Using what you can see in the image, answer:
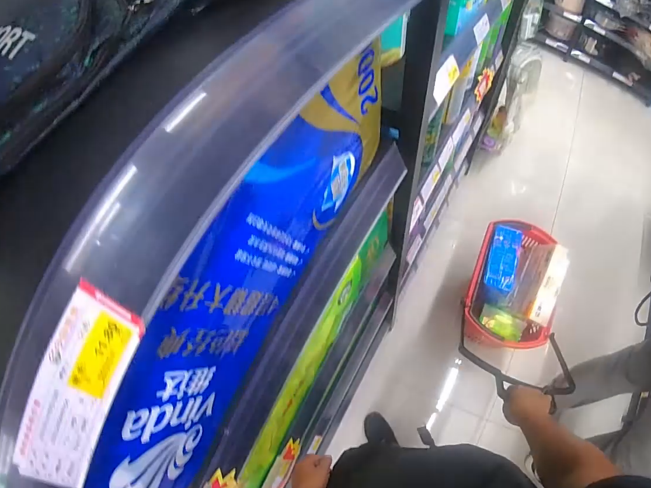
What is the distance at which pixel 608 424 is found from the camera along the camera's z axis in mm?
1131

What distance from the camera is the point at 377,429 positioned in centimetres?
123.1

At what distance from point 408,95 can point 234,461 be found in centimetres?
46.2

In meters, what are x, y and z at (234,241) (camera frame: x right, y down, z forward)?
(-0.068, -0.002, 0.261)

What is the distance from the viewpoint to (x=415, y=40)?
0.33 metres

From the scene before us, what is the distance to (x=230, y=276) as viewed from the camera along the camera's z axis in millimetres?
271

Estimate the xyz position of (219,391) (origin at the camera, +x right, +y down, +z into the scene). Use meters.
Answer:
(-0.106, 0.134, 0.311)

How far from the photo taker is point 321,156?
32.8 centimetres

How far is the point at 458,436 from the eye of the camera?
1.26 meters

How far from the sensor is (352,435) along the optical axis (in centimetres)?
124.6

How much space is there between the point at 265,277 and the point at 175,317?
0.375 feet

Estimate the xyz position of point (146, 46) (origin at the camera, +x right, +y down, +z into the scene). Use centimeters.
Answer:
(-13.3, -13.7, 20.3)

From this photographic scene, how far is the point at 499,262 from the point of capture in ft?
3.63

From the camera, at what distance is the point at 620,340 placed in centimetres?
127.5
